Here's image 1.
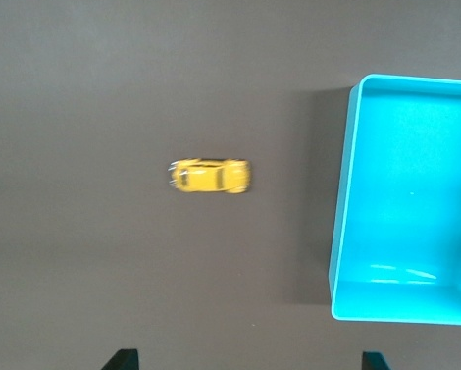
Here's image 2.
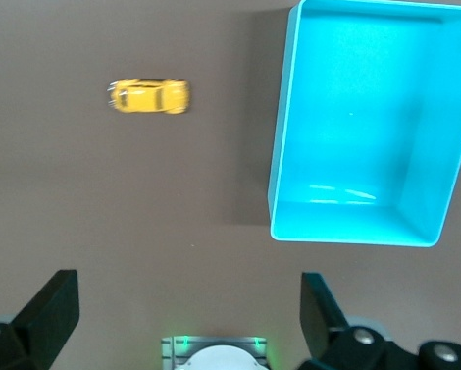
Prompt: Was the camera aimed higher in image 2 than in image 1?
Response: no

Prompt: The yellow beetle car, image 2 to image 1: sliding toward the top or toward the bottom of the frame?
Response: toward the bottom

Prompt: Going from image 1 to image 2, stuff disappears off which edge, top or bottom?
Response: top

